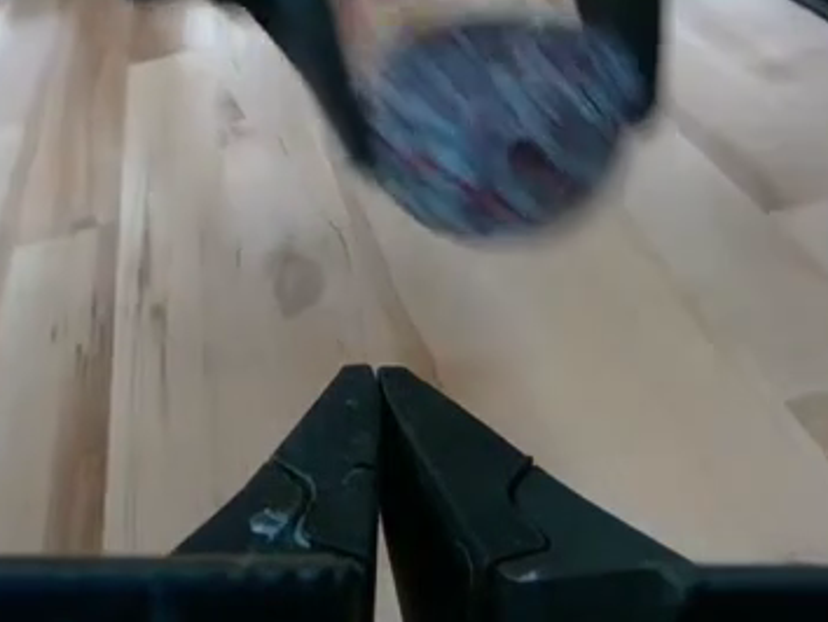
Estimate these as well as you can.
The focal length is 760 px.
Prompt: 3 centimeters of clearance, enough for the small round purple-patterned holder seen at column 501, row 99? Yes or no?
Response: No

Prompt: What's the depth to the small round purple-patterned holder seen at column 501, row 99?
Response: 0.177 meters from the camera.

